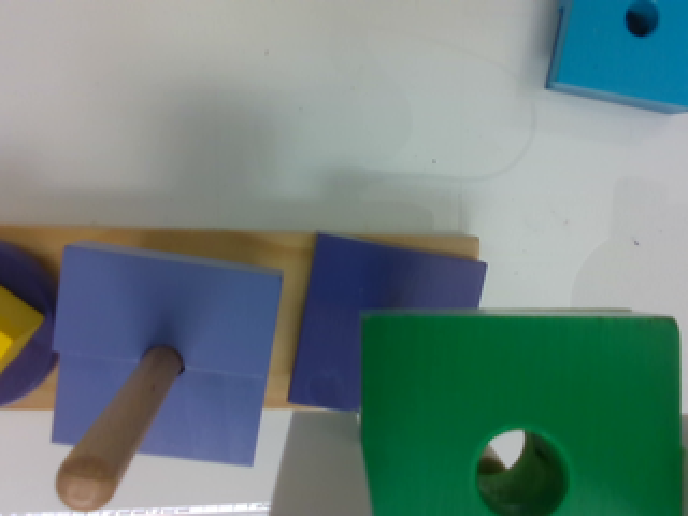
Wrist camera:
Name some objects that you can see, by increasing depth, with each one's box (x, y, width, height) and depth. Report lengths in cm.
- blue wooden block: [54, 243, 228, 221], 23.4 cm
- yellow wooden block: [0, 286, 43, 88], 26.8 cm
- purple round block: [0, 241, 58, 165], 28.2 cm
- blue wooden block: [288, 234, 198, 177], 29.5 cm
- blue wooden block: [546, 0, 142, 114], 30.6 cm
- wooden peg board: [0, 226, 479, 182], 30.8 cm

